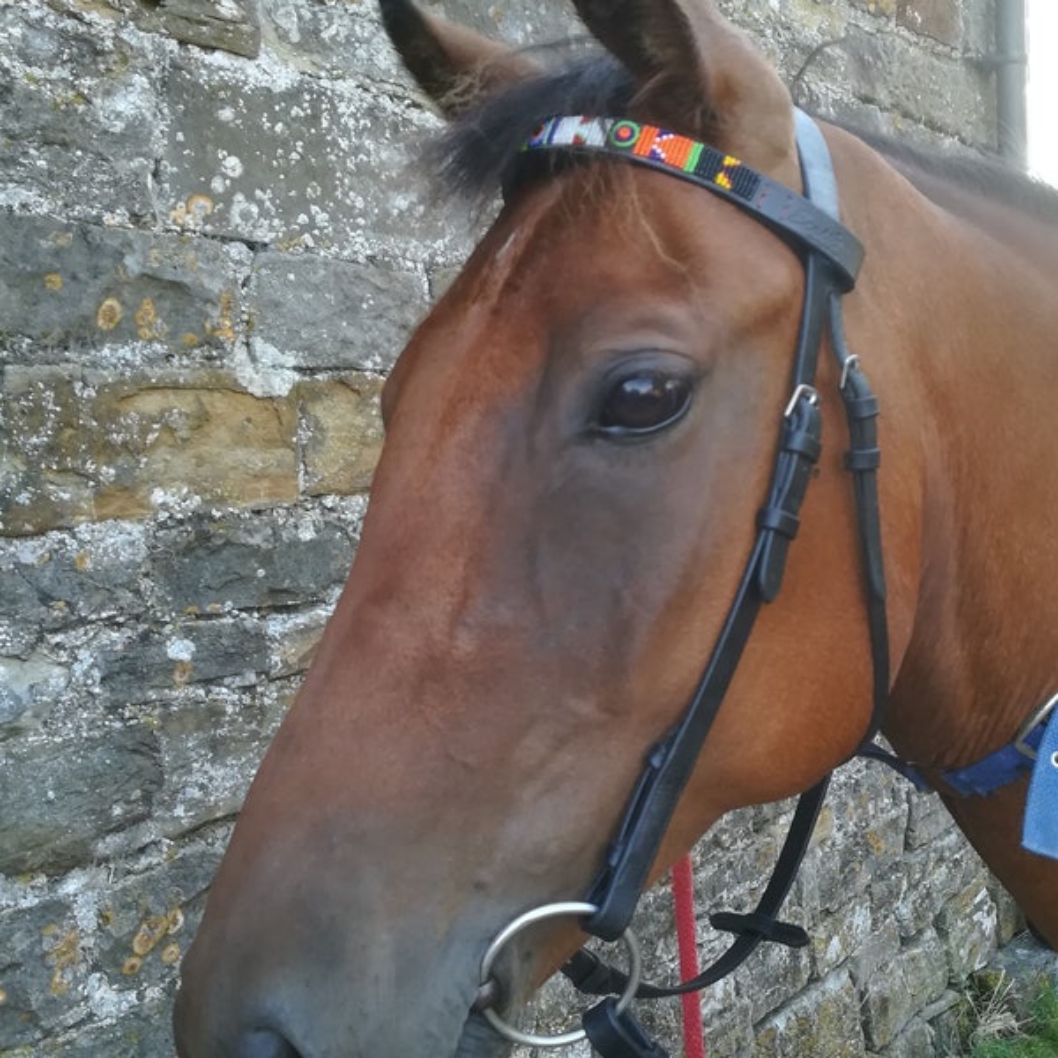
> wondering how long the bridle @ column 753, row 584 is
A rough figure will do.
21 inches.
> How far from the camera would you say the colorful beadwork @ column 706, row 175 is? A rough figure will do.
33 inches.
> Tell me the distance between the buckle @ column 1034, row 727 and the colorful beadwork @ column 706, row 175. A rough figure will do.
16 inches.
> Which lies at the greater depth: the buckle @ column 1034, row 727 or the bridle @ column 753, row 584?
The buckle.
